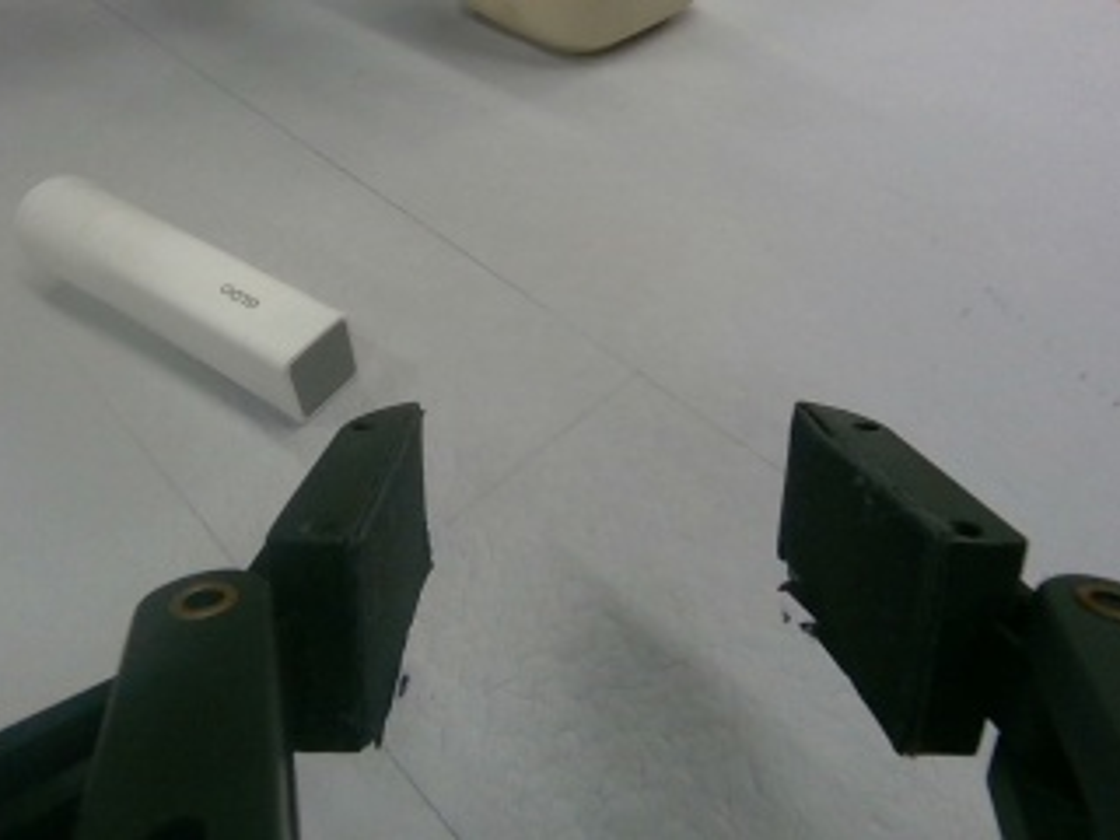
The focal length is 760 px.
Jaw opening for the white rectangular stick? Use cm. 2.3
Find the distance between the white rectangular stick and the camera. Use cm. 16.2
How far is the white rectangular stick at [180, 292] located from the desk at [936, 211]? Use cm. 20.1
